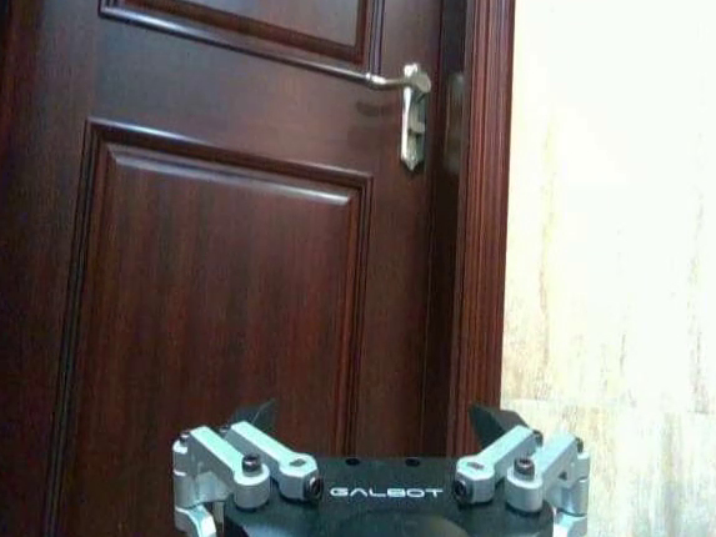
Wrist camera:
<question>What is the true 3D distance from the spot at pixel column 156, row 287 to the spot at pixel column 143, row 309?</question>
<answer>approx. 3.1 centimetres</answer>
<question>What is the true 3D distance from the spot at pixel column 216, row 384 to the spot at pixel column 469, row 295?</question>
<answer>approx. 40.2 centimetres</answer>
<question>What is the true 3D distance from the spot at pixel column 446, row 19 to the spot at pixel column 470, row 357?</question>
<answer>approx. 46.3 centimetres</answer>
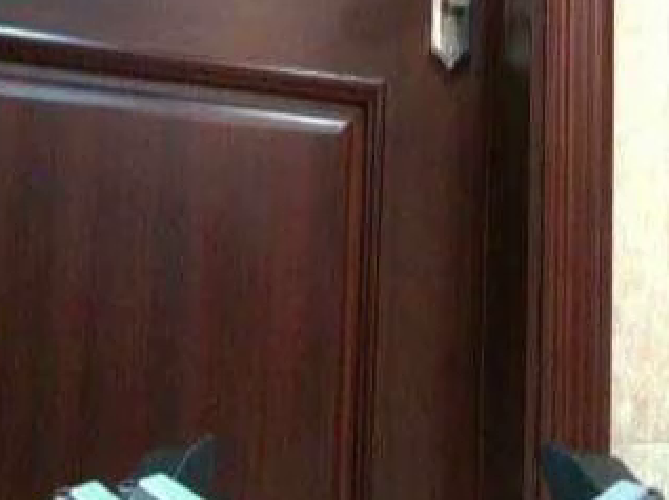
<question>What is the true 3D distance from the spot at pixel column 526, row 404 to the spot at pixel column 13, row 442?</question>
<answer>approx. 46.8 centimetres</answer>
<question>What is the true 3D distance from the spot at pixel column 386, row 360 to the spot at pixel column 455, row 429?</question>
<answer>approx. 9.1 centimetres</answer>
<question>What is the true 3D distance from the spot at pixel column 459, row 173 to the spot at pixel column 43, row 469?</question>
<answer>approx. 46.0 centimetres</answer>
